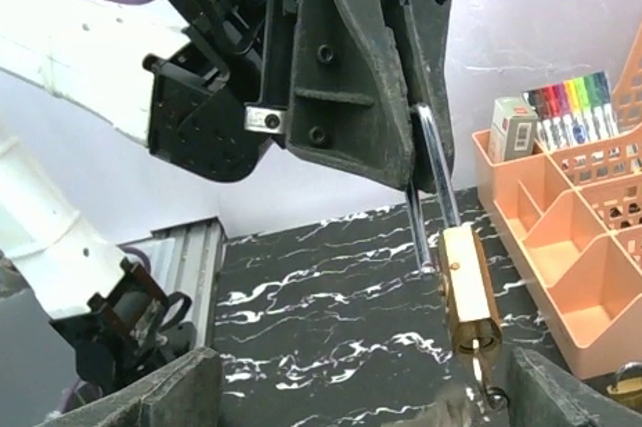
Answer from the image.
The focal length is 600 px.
**Question:** Would a gripper entering from the left border of the photo reach the brass padlock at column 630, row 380 sooner than one entering from the right border?
1: no
2: yes
**Answer:** 1

**Question:** If the picture were reflected across its vertical centre line, is the key at column 446, row 418 then to the right or left of the brass padlock?
1: right
2: left
**Answer:** 1

**Question:** Pushed sideways the short way to the frame's border, which border does the key at column 446, row 418 hit, left or right?
1: right
2: left
**Answer:** 1

